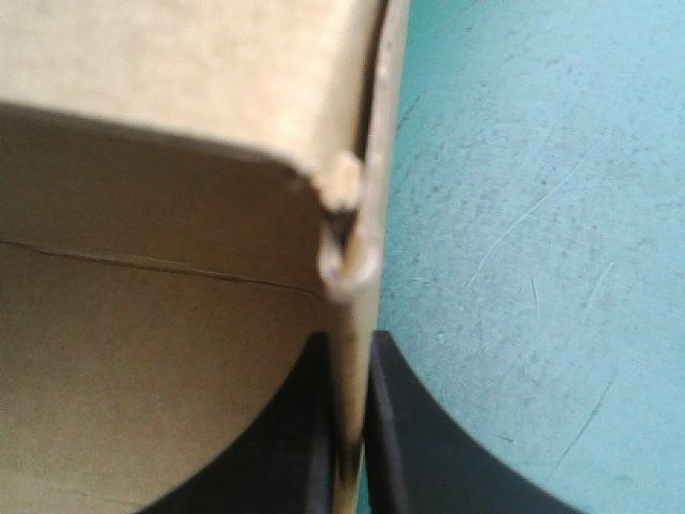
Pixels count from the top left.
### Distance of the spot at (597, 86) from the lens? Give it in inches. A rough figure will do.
11 inches

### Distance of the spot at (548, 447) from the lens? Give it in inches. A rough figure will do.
9 inches

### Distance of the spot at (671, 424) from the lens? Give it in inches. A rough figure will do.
8 inches

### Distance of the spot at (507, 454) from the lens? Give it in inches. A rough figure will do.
9 inches

